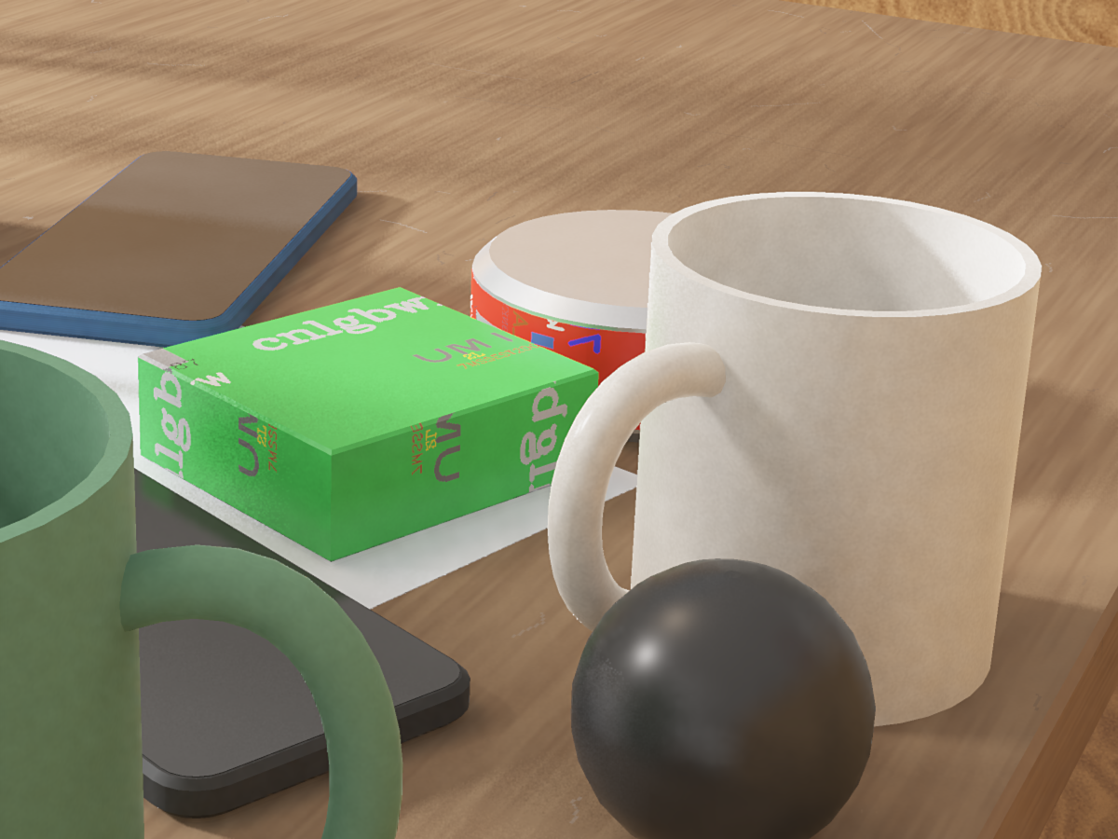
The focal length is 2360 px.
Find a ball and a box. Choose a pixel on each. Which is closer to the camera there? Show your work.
Ball: at (722, 706), depth ≈ 38.0 cm
Box: at (361, 419), depth ≈ 51.6 cm
Comparison: 38.0 < 51.6
Closer: ball
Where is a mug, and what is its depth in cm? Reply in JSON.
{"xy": [822, 423], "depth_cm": 43.0}
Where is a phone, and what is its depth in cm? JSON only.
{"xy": [171, 249], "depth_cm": 67.2}
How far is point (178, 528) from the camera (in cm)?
50.3
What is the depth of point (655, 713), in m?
0.38
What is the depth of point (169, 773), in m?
0.41
